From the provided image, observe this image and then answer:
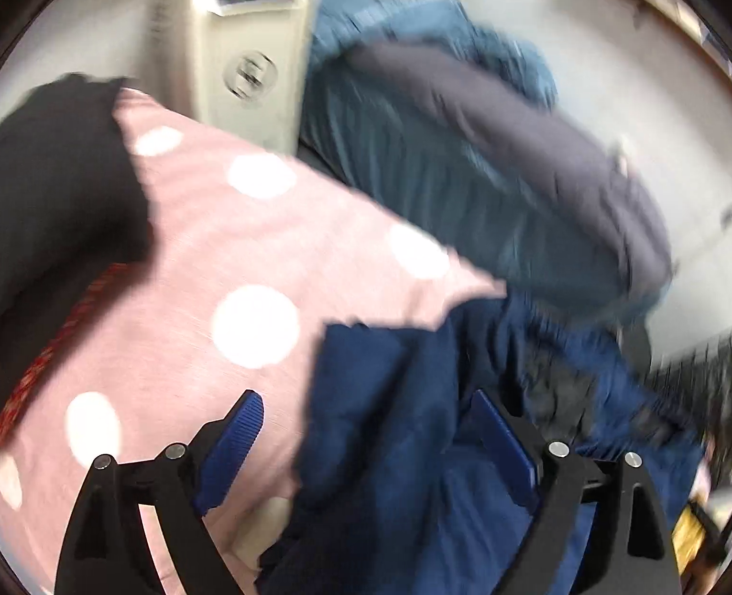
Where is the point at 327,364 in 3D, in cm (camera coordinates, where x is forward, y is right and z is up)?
(19.8, -2.7, -4.6)

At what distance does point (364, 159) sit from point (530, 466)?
3.520 feet

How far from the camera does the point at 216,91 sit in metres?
0.524

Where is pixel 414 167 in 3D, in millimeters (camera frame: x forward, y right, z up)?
(831, 147, 402)

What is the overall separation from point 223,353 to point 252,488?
0.347 feet

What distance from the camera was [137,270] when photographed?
214mm

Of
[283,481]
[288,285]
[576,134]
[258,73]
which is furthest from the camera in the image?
[576,134]

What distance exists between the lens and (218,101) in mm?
545

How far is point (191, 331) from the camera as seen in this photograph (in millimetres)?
208

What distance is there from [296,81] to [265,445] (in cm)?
92.5

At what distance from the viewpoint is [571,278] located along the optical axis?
589mm

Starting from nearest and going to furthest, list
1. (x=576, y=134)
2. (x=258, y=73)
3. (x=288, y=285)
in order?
1. (x=288, y=285)
2. (x=258, y=73)
3. (x=576, y=134)

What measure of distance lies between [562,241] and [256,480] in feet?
2.364

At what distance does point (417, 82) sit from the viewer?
0.666 m

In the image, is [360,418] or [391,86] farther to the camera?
[391,86]

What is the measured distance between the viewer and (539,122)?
2.110 feet

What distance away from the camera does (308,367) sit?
22.1 cm

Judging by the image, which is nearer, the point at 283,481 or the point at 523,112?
the point at 283,481

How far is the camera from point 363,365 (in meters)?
0.199

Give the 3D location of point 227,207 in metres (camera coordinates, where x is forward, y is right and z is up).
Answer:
(0.270, -0.144, 0.094)

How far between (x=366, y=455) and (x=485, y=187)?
707mm

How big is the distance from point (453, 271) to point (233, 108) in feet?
2.334

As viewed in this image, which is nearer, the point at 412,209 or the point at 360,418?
the point at 360,418
